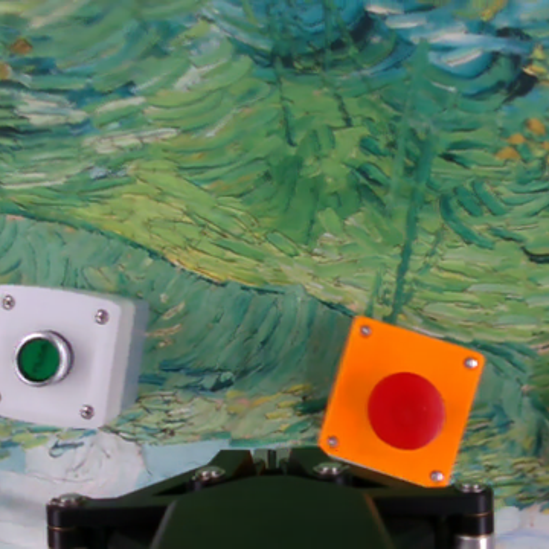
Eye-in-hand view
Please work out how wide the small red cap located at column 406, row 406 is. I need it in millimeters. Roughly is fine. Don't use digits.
thirty-nine millimetres

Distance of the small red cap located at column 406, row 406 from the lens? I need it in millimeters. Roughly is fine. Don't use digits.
three hundred fifty-six millimetres

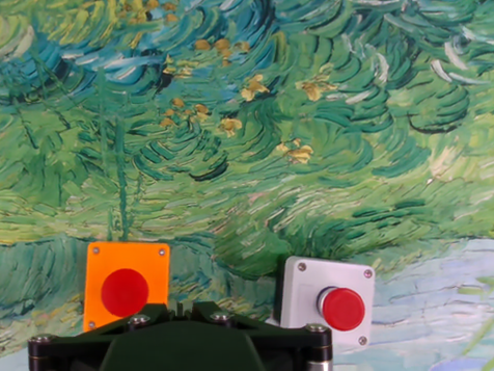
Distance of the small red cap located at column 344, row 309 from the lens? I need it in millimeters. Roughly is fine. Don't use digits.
three hundred eighty-five millimetres

